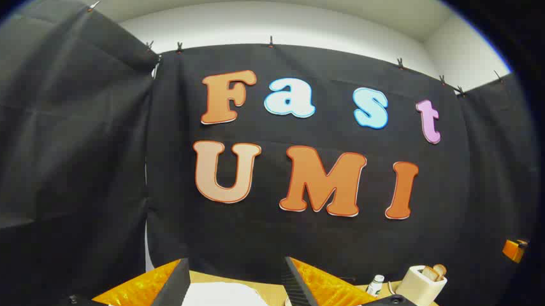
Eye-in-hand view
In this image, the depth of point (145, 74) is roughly 88 centimetres.
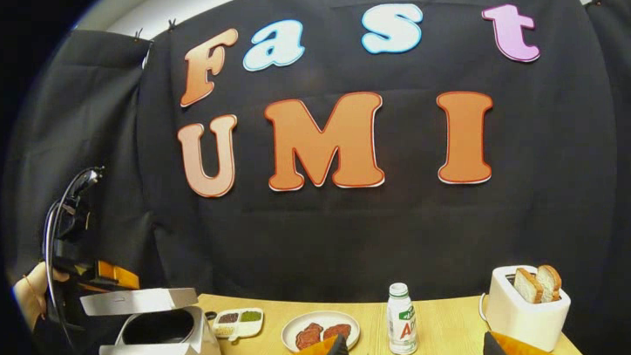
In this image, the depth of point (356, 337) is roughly 52 centimetres.
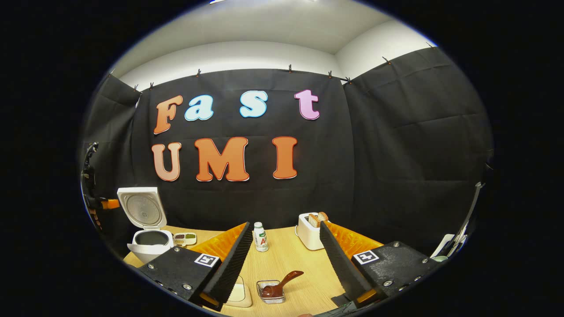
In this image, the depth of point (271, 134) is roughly 88 centimetres.
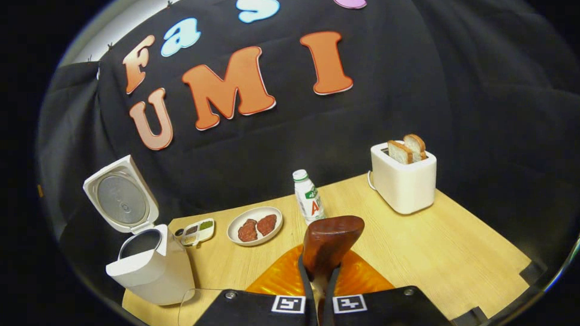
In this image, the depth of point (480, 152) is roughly 49 centimetres.
